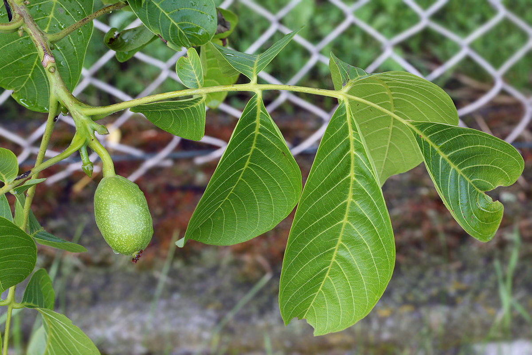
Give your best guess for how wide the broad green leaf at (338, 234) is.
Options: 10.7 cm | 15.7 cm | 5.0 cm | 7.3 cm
5.0 cm
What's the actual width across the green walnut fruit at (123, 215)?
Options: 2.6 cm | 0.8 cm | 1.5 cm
2.6 cm
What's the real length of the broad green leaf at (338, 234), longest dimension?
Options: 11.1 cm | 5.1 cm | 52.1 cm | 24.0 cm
11.1 cm
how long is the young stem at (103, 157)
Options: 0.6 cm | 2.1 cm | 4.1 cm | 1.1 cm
2.1 cm
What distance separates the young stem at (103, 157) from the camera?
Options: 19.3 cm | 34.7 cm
34.7 cm
